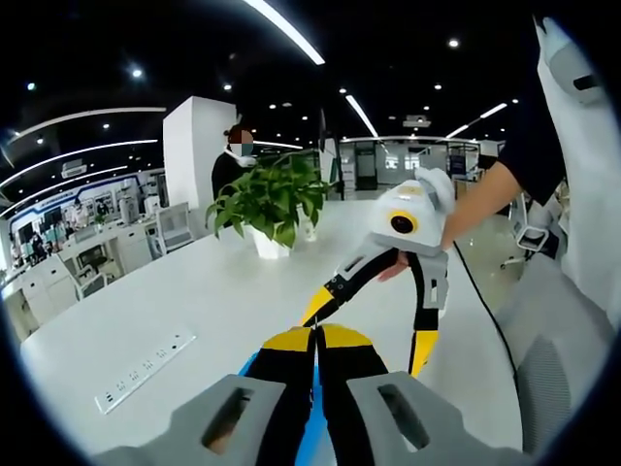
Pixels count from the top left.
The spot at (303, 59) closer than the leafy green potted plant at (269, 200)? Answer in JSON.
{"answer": false}
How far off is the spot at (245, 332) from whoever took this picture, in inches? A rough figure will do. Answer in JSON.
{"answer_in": 14}
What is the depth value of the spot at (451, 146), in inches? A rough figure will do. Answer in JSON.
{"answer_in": 179}
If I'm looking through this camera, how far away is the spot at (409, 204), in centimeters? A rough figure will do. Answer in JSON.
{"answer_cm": 17}
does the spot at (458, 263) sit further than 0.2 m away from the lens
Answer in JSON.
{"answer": true}
